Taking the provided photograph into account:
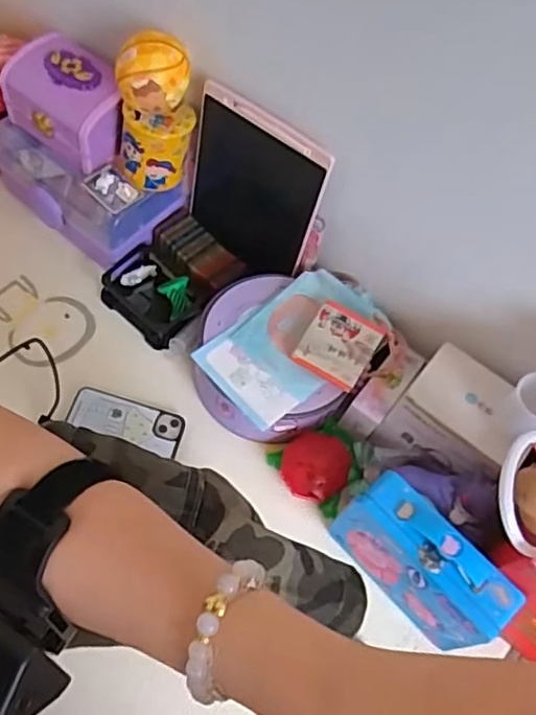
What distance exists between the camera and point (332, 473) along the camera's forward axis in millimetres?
802

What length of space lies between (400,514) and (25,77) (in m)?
0.73

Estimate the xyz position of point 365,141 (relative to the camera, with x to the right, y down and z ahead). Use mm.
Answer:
(90, -207, 628)

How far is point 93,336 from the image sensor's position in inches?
34.75

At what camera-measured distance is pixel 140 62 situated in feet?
2.41

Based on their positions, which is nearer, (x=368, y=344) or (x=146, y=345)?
(x=368, y=344)

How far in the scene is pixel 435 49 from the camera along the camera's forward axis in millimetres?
456

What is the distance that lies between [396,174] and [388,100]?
10.4 centimetres

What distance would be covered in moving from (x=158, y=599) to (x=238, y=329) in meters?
0.59

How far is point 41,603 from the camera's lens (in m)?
0.27

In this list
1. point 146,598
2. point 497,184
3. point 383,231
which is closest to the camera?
point 146,598

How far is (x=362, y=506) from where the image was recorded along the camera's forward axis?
69.5cm

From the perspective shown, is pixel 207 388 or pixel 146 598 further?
pixel 207 388

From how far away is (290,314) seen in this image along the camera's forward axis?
0.84 metres

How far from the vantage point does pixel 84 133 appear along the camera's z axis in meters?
0.82

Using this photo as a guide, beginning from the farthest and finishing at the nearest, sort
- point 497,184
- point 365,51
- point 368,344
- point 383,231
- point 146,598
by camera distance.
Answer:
point 368,344 → point 383,231 → point 497,184 → point 365,51 → point 146,598

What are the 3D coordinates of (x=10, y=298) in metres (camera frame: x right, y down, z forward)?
(-0.384, -0.089, 0.905)

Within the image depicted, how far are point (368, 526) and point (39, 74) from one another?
712mm

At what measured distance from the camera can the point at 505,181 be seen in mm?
579

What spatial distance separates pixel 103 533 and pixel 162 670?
52.3 centimetres

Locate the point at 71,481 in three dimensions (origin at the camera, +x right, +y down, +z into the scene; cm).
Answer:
(-9.1, 5.7, 28.3)

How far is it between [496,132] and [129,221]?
51.2cm

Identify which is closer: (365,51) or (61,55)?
(365,51)
